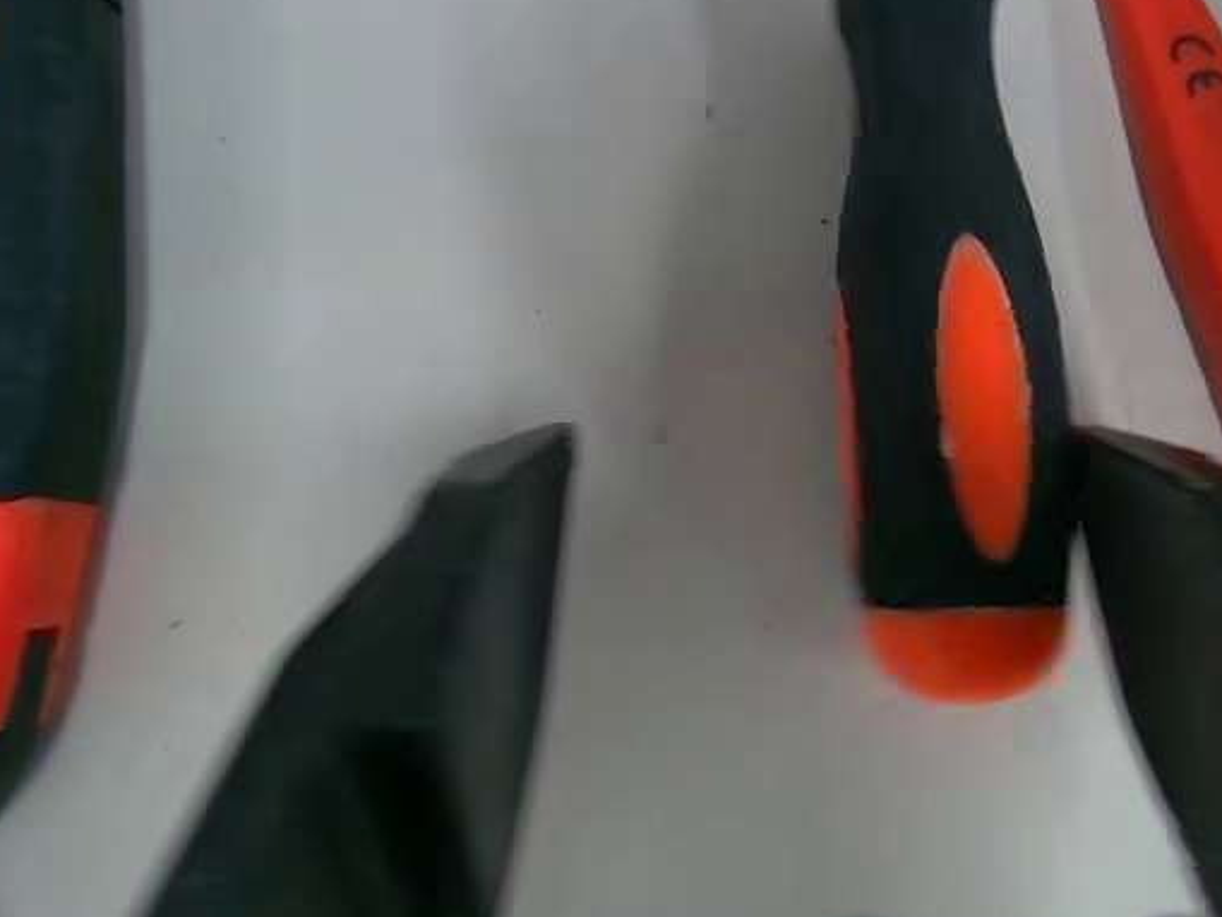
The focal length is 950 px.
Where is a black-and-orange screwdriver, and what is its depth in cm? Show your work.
Position in the image: (939, 358)
Opposite edges: (839, 270), (1043, 260)
Span in the image = √((1043 − 839)² + (270 − 260)²) = 204 px
Actual span ≈ 2.0 cm
Depth = focal length × actual span ÷ span in the image = 950 × 2.0 ÷ 204 = 9.3 cm
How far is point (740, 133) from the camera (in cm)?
11.9
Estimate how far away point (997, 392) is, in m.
0.088
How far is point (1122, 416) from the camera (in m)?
0.119
